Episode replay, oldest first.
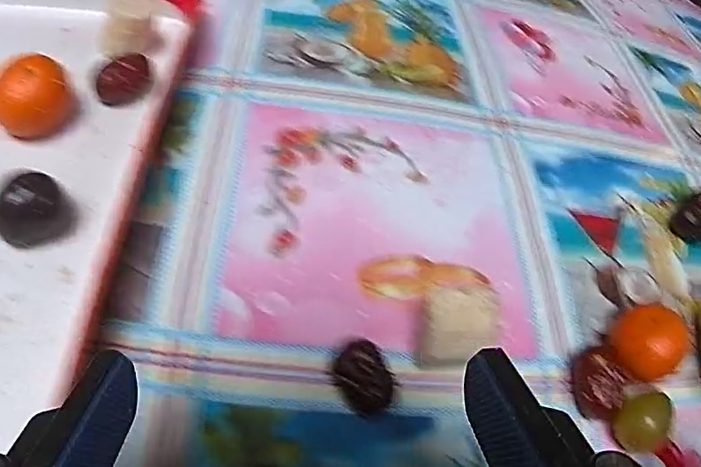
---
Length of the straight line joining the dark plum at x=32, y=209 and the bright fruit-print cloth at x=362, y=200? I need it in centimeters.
13.3
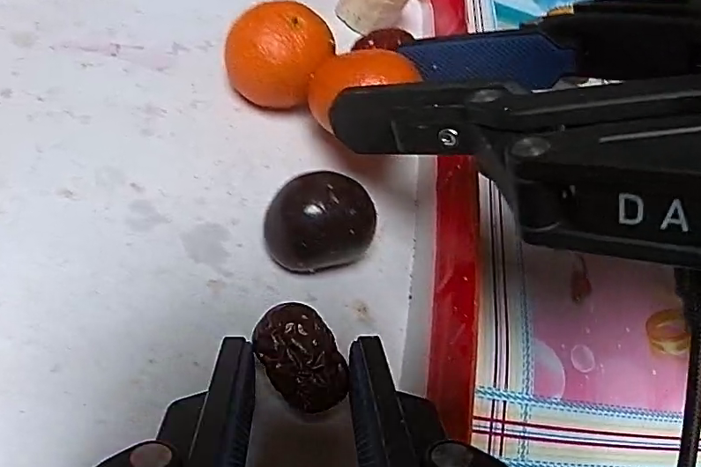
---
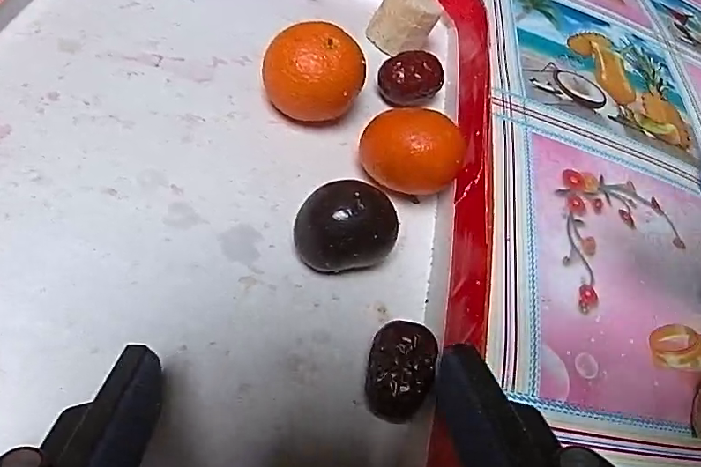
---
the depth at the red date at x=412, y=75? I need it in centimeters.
20.5
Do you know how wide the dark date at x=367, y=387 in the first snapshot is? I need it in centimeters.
1.7
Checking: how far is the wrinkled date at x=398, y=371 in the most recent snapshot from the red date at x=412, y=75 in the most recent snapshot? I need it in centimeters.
12.0
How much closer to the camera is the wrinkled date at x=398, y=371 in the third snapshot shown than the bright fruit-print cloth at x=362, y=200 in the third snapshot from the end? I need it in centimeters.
9.7
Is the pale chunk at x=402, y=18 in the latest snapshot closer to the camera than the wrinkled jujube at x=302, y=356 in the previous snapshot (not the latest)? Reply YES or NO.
NO
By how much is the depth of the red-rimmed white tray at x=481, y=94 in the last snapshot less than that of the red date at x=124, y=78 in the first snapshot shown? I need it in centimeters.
3.9
